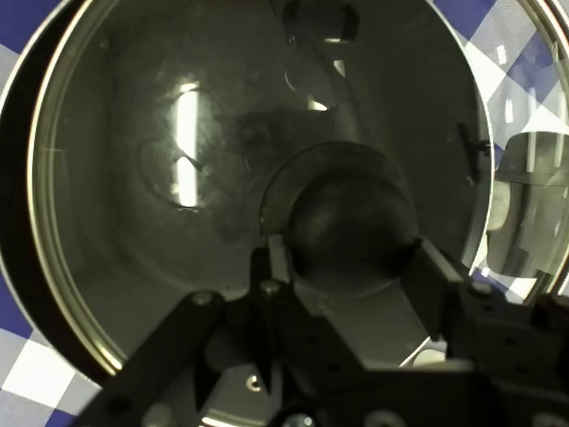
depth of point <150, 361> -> I'd estimate 9.4 centimeters.
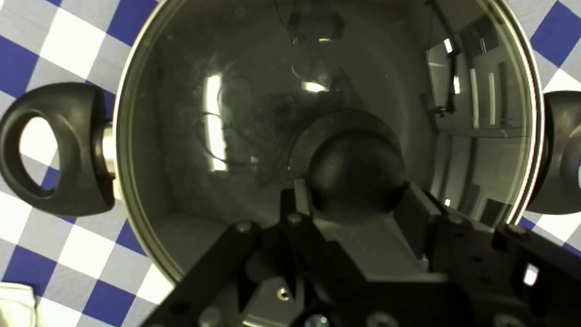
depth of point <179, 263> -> I'd estimate 21.5 centimeters.
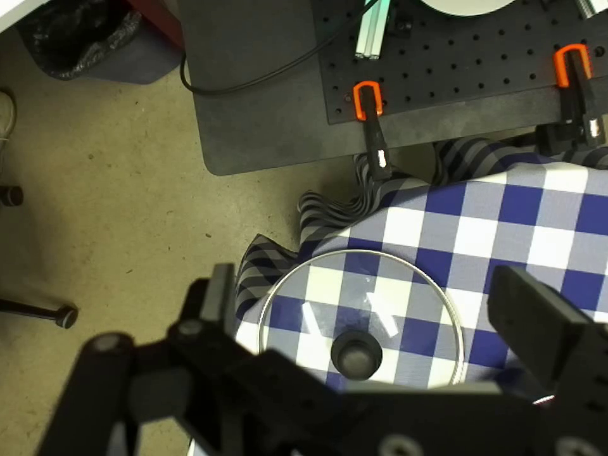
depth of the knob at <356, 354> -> I'd estimate 53.9 centimeters.
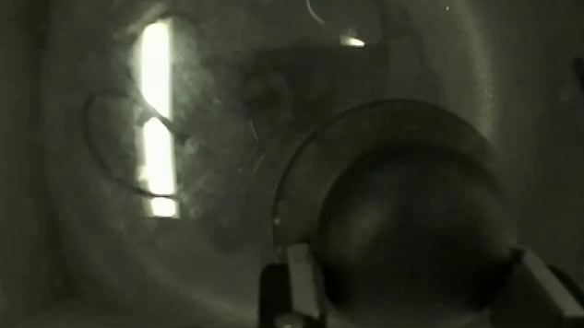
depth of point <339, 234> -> I'd estimate 15.5 centimeters.
